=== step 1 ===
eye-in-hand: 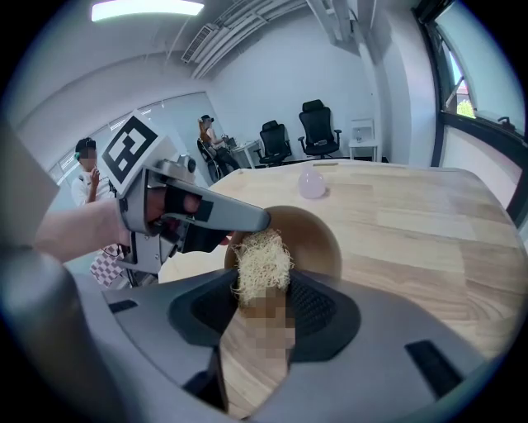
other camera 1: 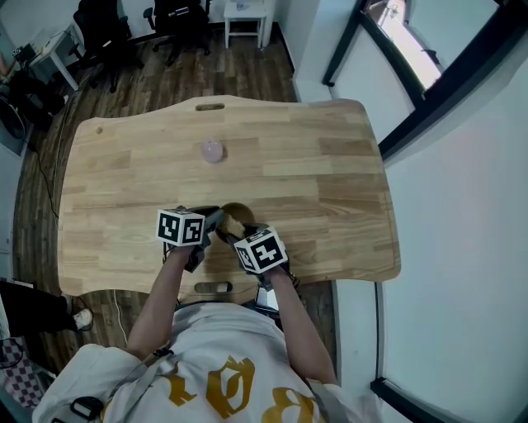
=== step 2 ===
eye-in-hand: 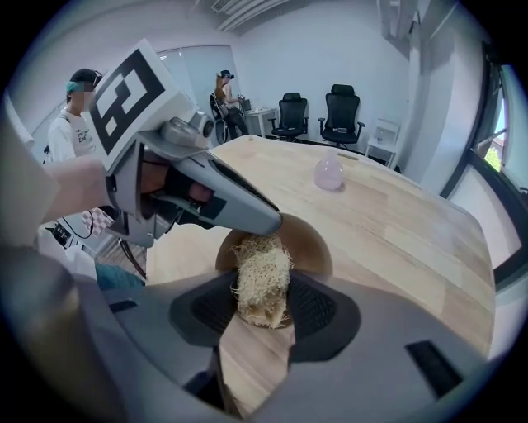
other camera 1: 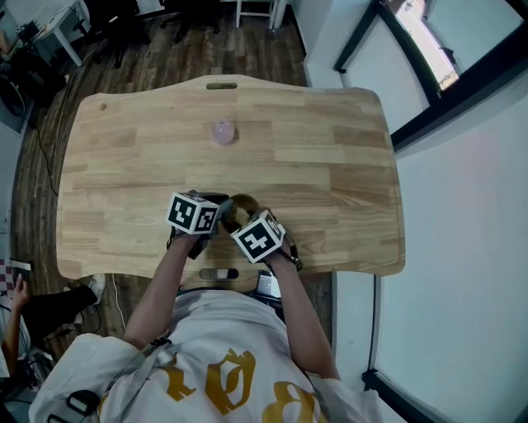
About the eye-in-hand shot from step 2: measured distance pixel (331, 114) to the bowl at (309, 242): 2.3 m
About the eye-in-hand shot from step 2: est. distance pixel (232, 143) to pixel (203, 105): 2.3 m
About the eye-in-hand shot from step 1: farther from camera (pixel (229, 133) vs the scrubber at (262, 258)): pixel (229, 133)
